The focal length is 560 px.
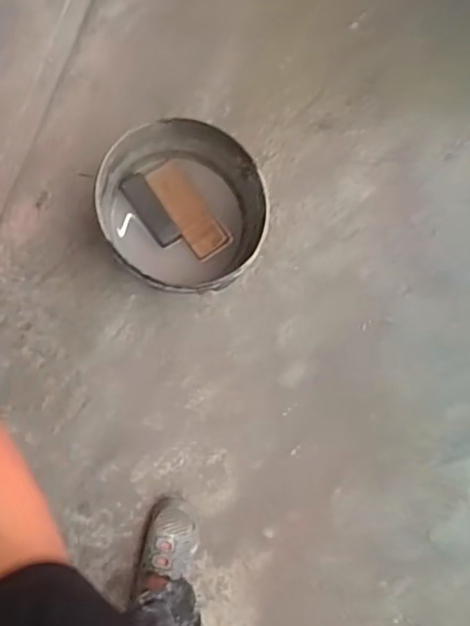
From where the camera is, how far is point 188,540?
127.6cm

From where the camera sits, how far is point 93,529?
1298mm

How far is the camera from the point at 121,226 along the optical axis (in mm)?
1196

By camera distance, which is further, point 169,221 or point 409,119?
point 409,119

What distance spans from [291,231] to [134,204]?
0.38 metres

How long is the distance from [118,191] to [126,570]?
0.86 metres

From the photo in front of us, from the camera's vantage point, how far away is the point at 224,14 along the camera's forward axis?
1.30 m

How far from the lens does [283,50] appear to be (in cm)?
139.5

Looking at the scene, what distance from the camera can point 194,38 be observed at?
1315mm

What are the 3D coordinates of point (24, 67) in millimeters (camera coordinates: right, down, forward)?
(-481, -559, 1319)

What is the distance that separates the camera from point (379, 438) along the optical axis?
137.7 centimetres

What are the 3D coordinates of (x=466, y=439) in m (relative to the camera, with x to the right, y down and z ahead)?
(0.537, 0.294, 1.288)

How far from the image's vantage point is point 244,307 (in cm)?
135.7

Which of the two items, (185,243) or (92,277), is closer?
(185,243)

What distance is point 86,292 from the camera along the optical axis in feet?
4.37

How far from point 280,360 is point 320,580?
556mm

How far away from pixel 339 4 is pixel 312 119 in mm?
280

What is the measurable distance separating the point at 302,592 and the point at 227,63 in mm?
1282

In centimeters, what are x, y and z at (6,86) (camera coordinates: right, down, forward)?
(-52.2, -51.7, 131.9)

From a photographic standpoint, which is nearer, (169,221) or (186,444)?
(169,221)

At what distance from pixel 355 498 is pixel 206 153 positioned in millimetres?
904
